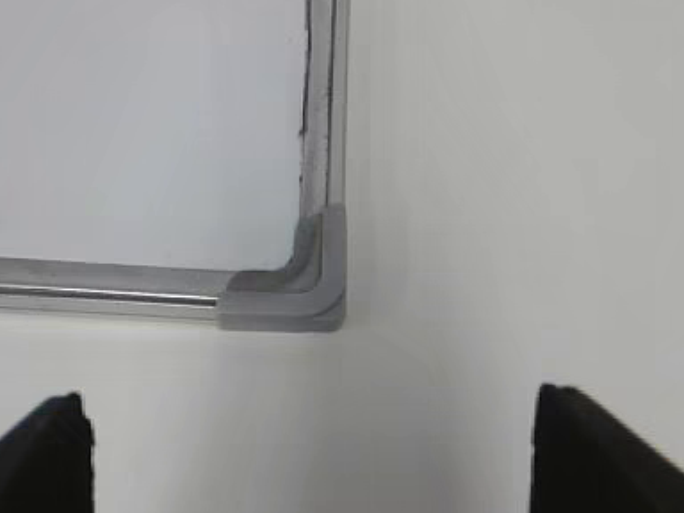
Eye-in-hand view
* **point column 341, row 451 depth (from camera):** 310mm
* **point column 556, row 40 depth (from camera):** 397mm
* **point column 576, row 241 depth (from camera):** 353mm
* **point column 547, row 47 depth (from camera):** 394mm
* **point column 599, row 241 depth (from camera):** 354mm
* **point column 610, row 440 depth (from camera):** 102mm
